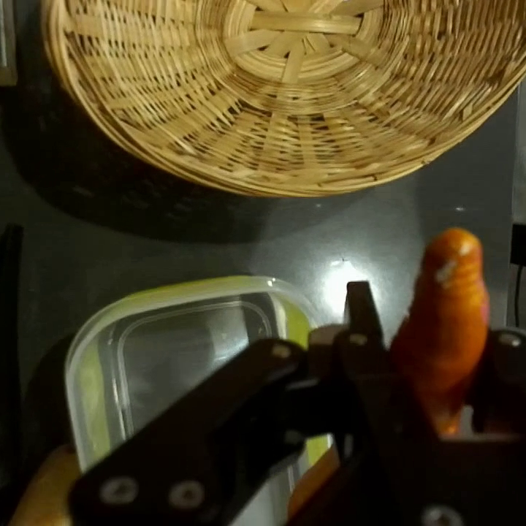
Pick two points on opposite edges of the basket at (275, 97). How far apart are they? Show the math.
True size ≈ 19.5 cm
Opposite edges: (74, 98), (506, 98)
Size in pixels = 506 − 74 = 432 px
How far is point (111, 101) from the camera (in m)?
0.216
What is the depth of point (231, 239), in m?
0.297
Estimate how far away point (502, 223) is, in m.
0.341
